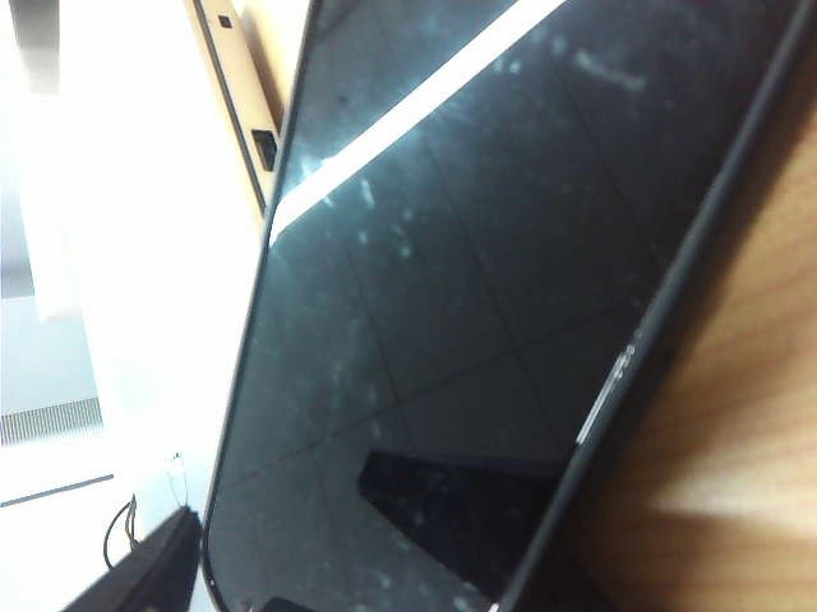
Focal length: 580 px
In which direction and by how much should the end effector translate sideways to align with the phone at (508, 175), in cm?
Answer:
Should be 2.1 centimeters to the right.
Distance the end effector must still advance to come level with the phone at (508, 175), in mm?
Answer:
10 millimeters ahead.
